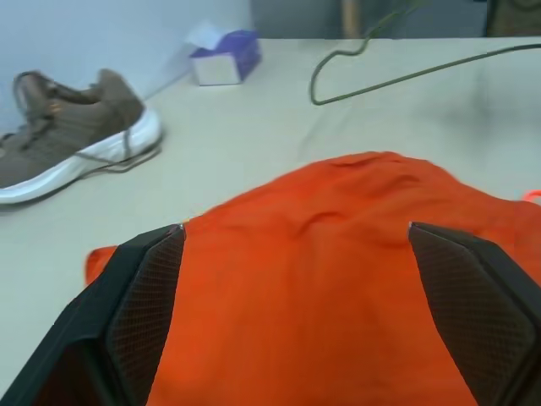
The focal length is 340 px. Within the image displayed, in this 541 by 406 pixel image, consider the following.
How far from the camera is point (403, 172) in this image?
11.63 inches

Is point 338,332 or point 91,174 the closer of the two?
point 338,332

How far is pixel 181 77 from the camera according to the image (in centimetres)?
67.7

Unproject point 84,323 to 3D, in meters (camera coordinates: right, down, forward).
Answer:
(-0.033, 0.021, 0.059)

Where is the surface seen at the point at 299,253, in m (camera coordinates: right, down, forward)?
(0.023, 0.039, 0.265)

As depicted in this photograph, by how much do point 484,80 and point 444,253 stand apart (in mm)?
475

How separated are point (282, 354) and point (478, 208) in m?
0.190

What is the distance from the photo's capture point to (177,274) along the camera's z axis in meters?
0.096

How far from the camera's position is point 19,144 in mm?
425

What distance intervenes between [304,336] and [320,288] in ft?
0.116

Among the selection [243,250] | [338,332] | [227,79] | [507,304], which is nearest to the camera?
[507,304]

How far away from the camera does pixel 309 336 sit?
215 mm

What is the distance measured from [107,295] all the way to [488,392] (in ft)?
0.260

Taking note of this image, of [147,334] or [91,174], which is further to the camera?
[91,174]

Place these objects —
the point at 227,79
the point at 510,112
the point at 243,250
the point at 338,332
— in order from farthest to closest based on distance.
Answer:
1. the point at 227,79
2. the point at 510,112
3. the point at 243,250
4. the point at 338,332

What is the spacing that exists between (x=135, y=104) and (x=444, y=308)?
1.570 ft

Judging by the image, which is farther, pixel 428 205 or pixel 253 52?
pixel 253 52

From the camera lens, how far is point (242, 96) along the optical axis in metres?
0.553

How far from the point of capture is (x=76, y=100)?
1.456 ft

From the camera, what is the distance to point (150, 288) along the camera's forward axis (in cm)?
7.5

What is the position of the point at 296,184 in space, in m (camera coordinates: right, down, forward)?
(0.024, -0.019, 0.320)

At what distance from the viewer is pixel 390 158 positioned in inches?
12.17

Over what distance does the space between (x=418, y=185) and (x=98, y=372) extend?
0.282m
